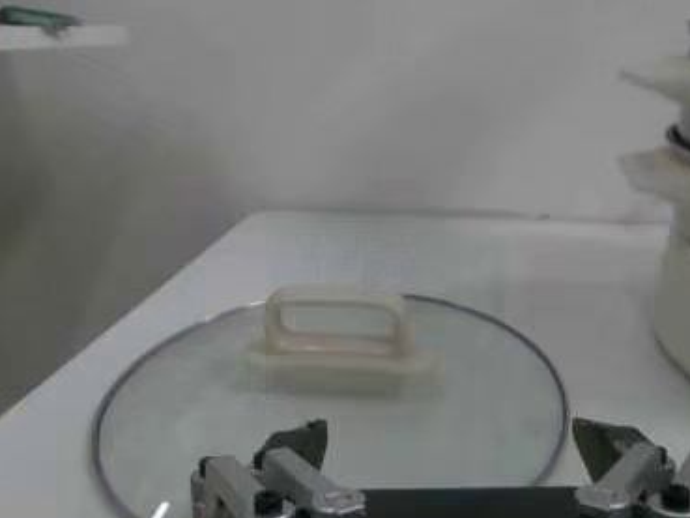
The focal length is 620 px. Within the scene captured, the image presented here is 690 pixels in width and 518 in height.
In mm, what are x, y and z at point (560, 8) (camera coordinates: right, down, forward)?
(230, -267, 647)

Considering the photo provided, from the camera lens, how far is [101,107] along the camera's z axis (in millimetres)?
826

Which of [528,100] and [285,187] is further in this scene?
[285,187]

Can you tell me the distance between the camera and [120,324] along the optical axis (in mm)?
514

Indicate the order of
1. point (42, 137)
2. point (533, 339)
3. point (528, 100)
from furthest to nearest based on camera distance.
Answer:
point (42, 137) → point (528, 100) → point (533, 339)

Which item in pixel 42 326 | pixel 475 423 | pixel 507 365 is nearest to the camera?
pixel 475 423

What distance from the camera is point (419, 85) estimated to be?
0.713 meters

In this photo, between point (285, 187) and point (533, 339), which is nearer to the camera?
point (533, 339)

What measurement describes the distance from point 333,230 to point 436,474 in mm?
429

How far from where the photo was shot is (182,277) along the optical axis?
0.607m

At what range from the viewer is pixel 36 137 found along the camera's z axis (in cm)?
86.5

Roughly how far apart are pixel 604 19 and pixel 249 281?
0.459 m

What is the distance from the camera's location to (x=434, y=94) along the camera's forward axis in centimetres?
71.2

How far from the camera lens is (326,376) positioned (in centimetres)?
41.4

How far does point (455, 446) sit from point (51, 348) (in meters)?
0.827

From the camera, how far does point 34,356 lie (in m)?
1.004

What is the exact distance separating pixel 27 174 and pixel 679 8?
2.732ft

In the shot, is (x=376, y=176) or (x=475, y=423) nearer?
(x=475, y=423)

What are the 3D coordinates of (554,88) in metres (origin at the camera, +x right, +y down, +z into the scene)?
(0.235, -0.190, 0.676)

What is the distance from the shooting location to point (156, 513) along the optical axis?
30.7 cm

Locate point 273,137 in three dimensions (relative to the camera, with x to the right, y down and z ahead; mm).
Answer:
(-84, -148, 781)

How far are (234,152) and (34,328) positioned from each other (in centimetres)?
44.6

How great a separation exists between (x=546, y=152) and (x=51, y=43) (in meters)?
0.503
